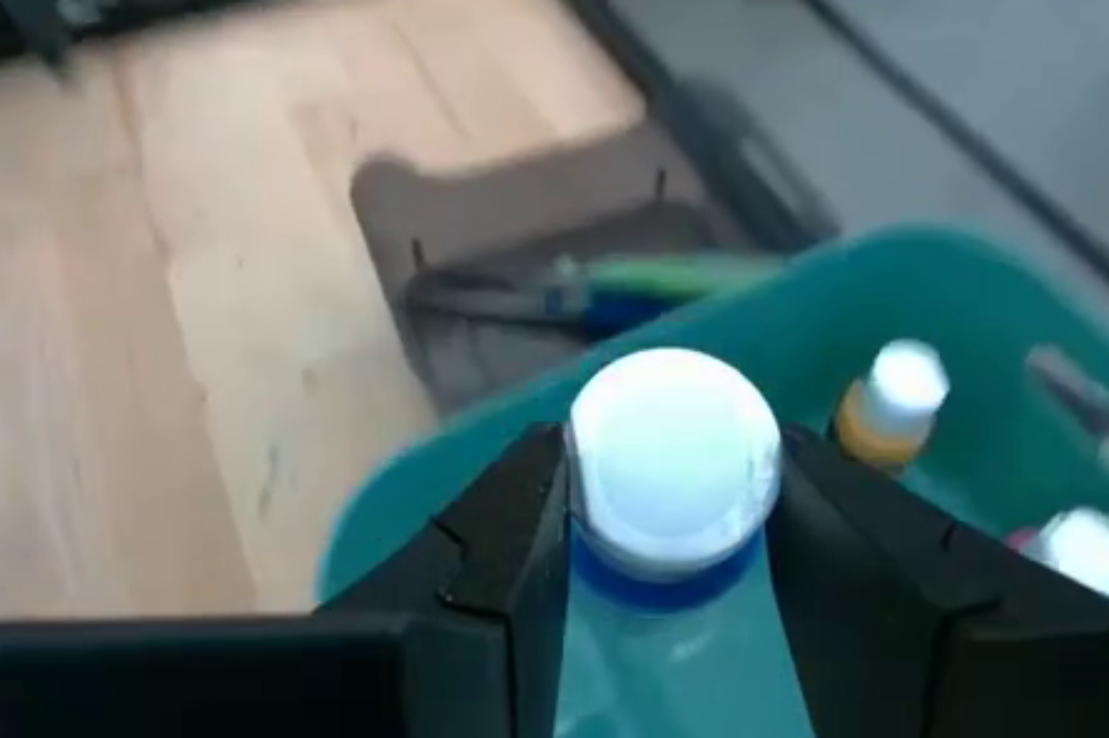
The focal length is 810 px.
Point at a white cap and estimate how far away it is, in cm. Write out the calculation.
Position in the image: (671, 420)
Edges: (675, 350), (675, 577)
Span in the image = 577 - 350 = 227 px
Real span ≈ 2.6 cm
Depth = focal length * real span / span in the image = 810 * 2.6 / 227 = 9.3 cm
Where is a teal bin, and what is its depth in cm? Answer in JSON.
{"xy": [925, 285], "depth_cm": 31.7}
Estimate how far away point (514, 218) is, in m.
0.411
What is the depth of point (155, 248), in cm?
43.2
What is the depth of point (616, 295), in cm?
39.6
